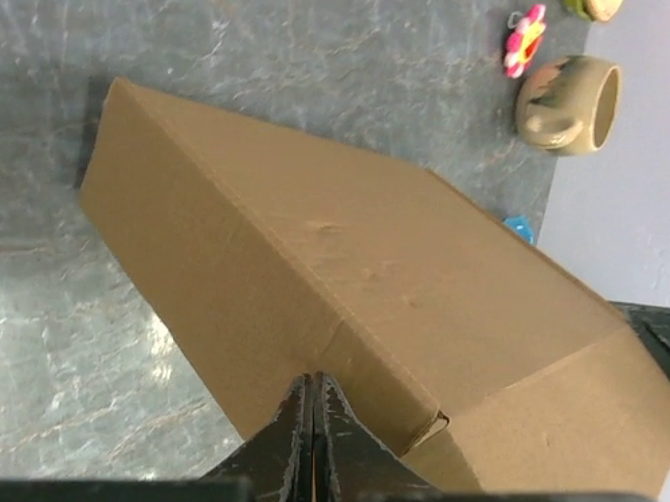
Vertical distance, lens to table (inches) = 9.6
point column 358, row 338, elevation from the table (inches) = 6.5
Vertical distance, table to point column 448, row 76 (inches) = 0.0
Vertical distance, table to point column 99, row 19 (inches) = 0.0
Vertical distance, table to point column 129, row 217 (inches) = 1.9
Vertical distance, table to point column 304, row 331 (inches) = 5.8
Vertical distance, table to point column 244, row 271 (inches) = 4.7
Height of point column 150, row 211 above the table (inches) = 2.5
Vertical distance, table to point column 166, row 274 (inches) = 3.0
